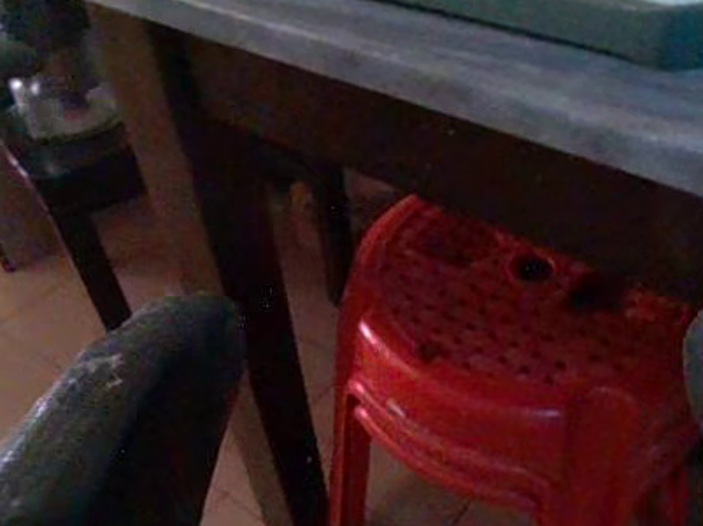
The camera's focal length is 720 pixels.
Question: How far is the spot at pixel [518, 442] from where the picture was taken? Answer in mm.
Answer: about 489 millimeters

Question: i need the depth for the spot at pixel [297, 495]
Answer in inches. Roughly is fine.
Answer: about 33 inches

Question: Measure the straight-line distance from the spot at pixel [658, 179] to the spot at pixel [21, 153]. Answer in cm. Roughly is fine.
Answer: about 78 centimeters

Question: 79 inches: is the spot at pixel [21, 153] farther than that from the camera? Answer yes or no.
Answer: no

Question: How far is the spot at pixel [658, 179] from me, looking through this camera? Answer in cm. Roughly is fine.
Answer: about 24 centimeters

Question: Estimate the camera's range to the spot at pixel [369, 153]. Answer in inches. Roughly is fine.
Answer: about 15 inches

